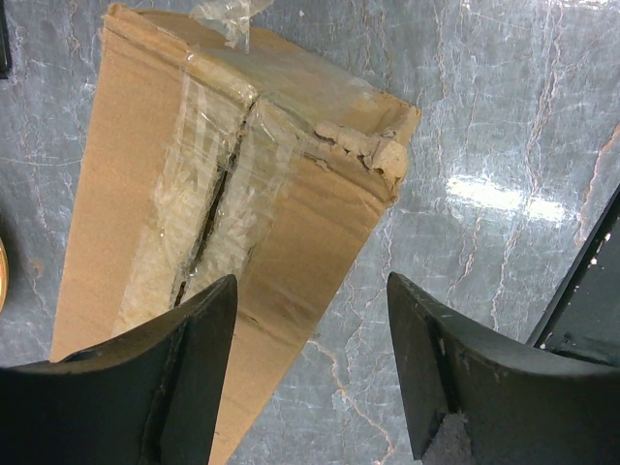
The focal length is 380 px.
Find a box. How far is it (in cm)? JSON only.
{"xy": [255, 167], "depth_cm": 13.2}
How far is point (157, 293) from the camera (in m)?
0.16
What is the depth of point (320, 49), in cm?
24.0
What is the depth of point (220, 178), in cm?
13.6
